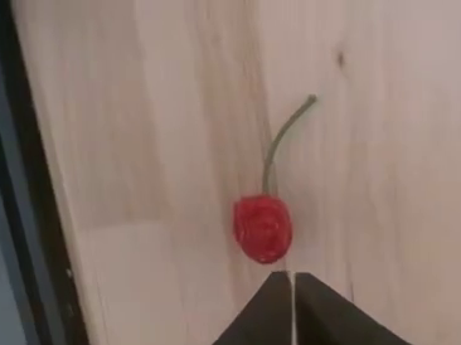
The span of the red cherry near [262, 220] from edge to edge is 0.9 inches.
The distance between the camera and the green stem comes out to 6.3 inches.
